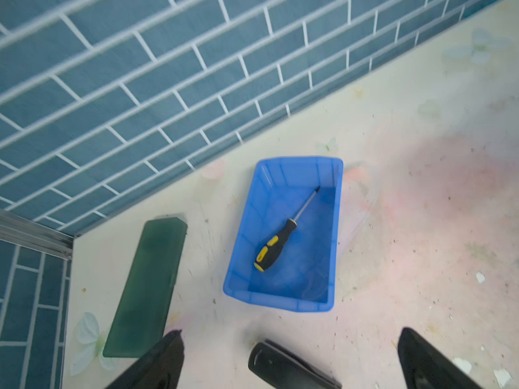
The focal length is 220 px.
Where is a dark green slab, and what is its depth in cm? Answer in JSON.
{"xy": [138, 327], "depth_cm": 30.4}
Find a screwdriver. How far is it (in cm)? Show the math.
Pixel: (269, 253)
Edges: (257, 269), (318, 190)
Size in the image = √((318 − 257)² + (269 − 190)²) = 100 px
Physical size ≈ 15.3 cm
Distance from the camera = focal length × physical size ÷ size in the image = 220 × 15.3 ÷ 100 = 33.7 cm
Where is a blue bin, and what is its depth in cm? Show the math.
Pixel: (295, 285)
Edges: (277, 307), (287, 157)
Size in the image = √((287 − 277)² + (307 − 157)²) = 150 px
Physical size ≈ 19.9 cm
Distance from the camera = focal length × physical size ÷ size in the image = 220 × 19.9 ÷ 150 = 29.2 cm
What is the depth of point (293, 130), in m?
0.448
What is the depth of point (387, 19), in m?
0.451
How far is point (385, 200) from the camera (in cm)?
33.6
